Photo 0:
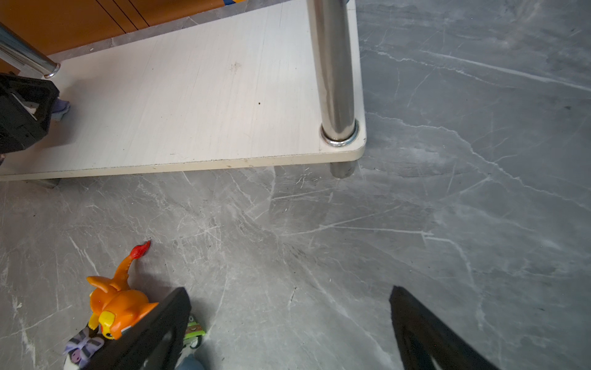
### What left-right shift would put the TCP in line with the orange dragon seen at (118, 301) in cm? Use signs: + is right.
-16.3

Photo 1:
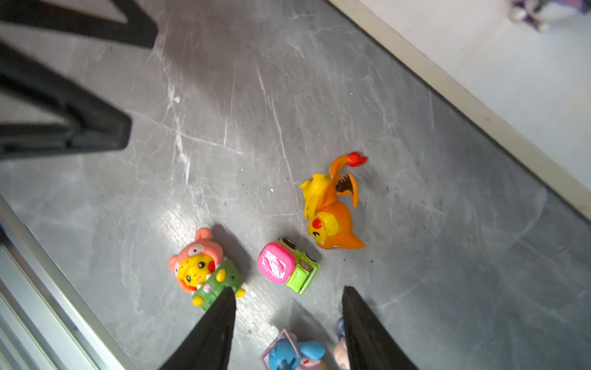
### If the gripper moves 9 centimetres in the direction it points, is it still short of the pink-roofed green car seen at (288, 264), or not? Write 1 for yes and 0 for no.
0

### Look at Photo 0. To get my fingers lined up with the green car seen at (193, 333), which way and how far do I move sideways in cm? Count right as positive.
-8.8

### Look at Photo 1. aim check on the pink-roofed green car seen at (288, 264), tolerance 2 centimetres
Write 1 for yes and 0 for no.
0

